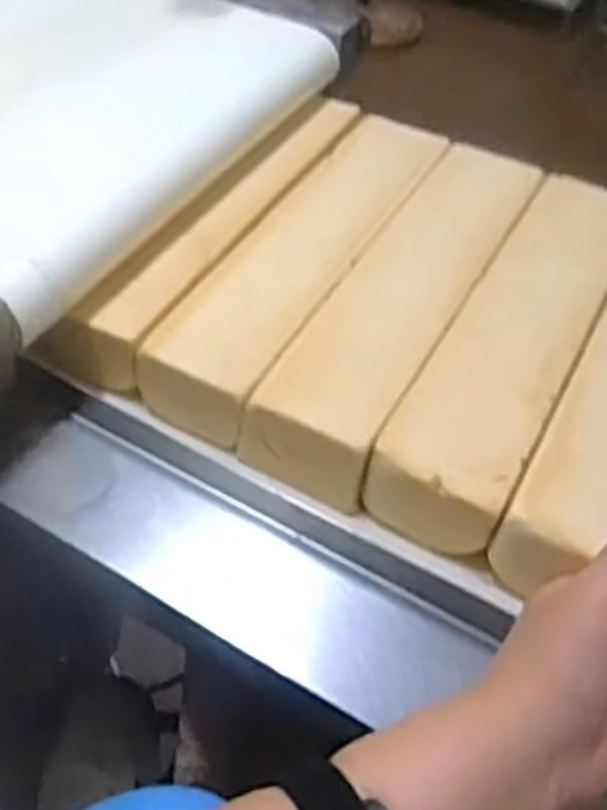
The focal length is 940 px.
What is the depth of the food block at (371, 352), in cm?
65.1
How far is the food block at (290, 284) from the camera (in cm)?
67.9
